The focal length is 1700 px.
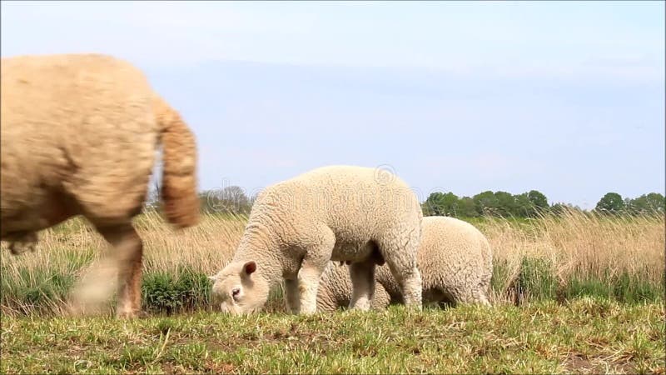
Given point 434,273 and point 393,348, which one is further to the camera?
point 434,273

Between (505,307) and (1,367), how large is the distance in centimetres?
512

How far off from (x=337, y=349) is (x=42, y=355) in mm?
2097

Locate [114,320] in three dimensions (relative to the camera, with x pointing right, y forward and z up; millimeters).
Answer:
(-1600, 12484, -972)

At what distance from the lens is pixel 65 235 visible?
25.8 meters

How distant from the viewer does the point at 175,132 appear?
20.2 ft

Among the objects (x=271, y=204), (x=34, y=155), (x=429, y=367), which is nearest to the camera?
(x=34, y=155)

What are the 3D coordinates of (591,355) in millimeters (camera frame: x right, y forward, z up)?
(1767, 11656, -1147)

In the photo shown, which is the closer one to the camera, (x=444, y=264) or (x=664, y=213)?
(x=444, y=264)

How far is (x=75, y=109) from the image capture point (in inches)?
221

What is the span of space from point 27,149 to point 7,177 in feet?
0.37

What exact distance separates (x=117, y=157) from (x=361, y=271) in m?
16.6

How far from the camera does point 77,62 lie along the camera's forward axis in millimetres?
5809

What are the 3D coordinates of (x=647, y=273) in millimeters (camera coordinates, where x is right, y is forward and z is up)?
(4560, 24734, -1250)

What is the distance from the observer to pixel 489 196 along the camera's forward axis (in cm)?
2994

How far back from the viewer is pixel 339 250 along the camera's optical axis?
20.6 meters

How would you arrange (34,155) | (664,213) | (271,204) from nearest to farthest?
1. (34,155)
2. (271,204)
3. (664,213)

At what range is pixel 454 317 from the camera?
13.6 meters

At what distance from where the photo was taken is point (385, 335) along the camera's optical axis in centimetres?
1232

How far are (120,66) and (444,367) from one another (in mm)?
5246

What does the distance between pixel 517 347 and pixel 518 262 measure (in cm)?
1340

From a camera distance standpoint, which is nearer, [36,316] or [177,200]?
[177,200]

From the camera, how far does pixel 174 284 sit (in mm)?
23203
